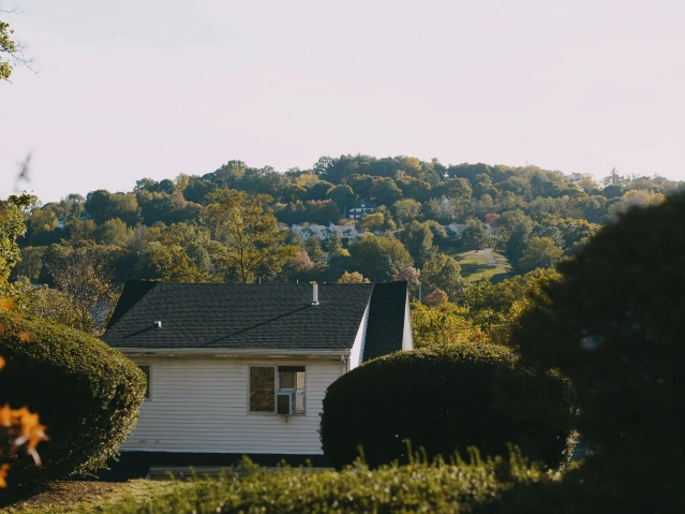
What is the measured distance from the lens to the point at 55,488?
12.7 m

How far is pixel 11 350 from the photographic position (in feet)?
39.0

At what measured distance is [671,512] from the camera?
5994mm

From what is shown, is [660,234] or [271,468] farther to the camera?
[271,468]

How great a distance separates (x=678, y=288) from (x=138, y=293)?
65.4 ft

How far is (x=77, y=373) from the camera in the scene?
11.9 metres

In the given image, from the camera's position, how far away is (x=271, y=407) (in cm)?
1959

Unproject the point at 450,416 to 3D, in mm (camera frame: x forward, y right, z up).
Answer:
(11454, 1492, -2200)

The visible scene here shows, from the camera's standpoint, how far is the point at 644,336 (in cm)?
651

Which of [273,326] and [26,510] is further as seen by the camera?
[273,326]

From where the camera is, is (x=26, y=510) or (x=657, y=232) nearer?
(x=657, y=232)

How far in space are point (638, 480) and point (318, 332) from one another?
14.2 m

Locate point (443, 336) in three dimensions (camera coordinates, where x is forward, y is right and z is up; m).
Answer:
(31.38, 3.80, -2.99)

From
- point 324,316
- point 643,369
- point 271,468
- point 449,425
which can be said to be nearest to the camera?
point 643,369

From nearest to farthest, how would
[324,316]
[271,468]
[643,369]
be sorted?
[643,369], [271,468], [324,316]

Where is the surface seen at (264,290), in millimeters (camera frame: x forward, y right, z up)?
(23335, -2187, -929)

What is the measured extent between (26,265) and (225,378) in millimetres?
58670

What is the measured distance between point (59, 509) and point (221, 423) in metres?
7.99

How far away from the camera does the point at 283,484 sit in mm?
6586

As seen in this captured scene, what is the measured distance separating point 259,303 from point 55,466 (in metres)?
10.6

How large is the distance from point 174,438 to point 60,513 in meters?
8.16

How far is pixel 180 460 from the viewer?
1933 centimetres

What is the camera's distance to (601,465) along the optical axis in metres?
6.73
